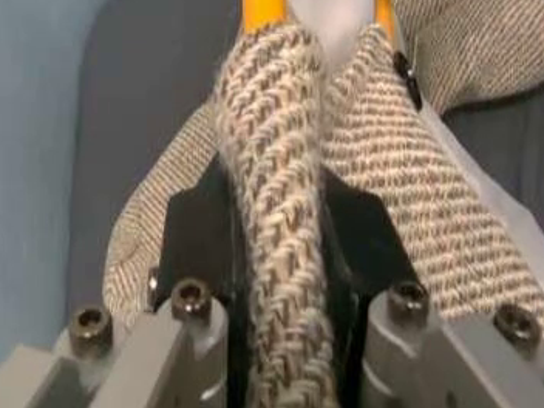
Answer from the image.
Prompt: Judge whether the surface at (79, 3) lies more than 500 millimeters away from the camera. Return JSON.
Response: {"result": true}

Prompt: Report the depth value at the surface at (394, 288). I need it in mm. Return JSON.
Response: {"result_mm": 97}

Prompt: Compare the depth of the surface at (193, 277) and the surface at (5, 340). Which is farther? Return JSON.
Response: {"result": "surface at (5, 340)"}

